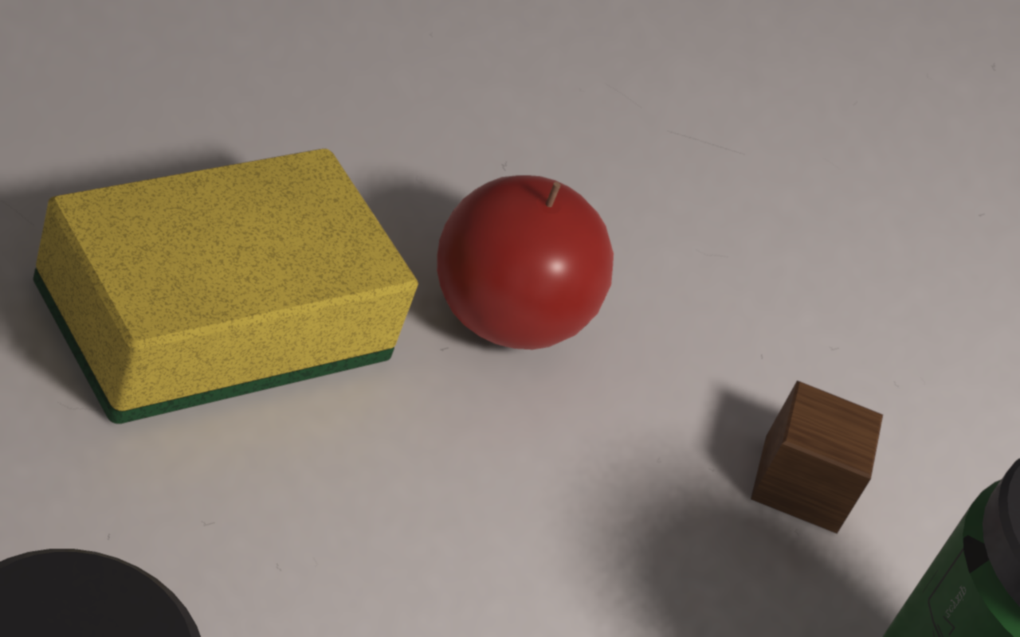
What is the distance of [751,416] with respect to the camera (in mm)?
862

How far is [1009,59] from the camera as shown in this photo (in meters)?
1.07

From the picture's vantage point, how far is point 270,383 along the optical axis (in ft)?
2.62

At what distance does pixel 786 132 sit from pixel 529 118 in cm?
11.8

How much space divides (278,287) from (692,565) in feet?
0.57

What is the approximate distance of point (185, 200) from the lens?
2.614ft

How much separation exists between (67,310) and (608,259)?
0.19m

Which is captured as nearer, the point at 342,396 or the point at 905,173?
the point at 342,396

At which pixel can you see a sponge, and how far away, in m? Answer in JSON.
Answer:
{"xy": [221, 283], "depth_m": 0.774}

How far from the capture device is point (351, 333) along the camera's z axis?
80.2cm

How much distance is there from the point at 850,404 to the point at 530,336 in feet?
0.39

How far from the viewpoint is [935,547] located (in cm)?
84.3

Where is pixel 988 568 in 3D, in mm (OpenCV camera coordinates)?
(140, 73, 676)

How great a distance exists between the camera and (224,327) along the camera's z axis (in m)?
0.76

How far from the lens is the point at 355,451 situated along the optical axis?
2.609ft

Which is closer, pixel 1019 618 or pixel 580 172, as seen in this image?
pixel 1019 618

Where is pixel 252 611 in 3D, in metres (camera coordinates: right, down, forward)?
(-0.082, 0.094, 0.737)

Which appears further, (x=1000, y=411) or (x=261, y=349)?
(x=1000, y=411)
